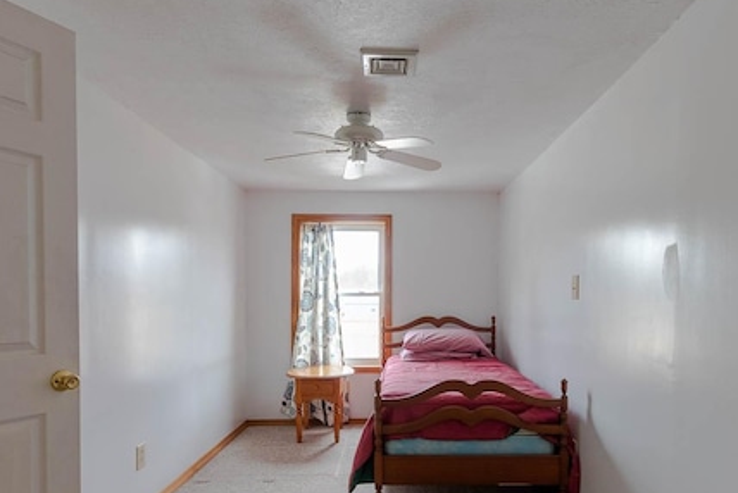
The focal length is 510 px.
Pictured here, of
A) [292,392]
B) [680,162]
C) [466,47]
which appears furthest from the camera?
[292,392]

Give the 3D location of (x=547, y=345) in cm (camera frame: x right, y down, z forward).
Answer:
(120, 66, 326)

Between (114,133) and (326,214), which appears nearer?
(114,133)

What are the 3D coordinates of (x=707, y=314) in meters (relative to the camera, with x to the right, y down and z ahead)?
(1.08, 0.22, 1.49)

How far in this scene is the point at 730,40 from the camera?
1.44 m

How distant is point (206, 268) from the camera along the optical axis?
162 inches

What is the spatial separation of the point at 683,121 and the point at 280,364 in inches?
164

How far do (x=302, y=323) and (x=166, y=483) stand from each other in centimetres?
192

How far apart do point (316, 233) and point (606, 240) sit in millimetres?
3162

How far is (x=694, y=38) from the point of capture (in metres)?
1.64

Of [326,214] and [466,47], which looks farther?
[326,214]

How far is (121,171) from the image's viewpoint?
289cm

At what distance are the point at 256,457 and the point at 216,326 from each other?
1.08 metres

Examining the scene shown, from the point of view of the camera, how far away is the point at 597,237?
2.45 meters

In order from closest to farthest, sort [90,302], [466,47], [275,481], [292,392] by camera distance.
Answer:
[466,47] → [90,302] → [275,481] → [292,392]

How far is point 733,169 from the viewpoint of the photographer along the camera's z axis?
140 centimetres

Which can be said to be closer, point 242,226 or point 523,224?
point 523,224

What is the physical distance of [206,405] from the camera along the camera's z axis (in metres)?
3.99

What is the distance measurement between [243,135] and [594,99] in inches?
81.5

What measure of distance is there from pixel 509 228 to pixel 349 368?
1.94m

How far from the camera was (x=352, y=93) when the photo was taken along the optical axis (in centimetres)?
256

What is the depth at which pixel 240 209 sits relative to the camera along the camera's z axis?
197 inches

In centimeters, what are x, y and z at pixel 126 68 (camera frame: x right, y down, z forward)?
(-102, -76, 242)
